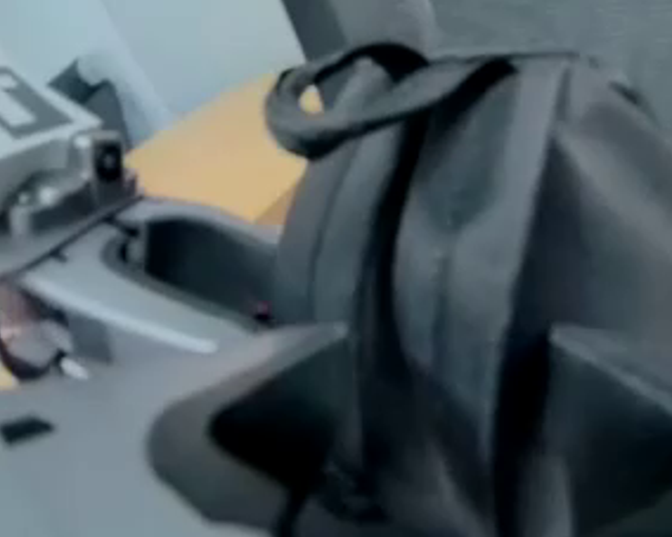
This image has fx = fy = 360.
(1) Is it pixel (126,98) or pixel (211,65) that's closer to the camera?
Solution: Pixel (211,65)
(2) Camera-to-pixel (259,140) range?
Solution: 47.4 cm
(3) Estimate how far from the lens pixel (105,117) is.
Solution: 132.2 cm
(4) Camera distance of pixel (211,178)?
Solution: 46.1 cm
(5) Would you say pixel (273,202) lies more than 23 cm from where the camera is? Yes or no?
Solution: Yes
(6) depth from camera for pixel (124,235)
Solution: 16.9 cm
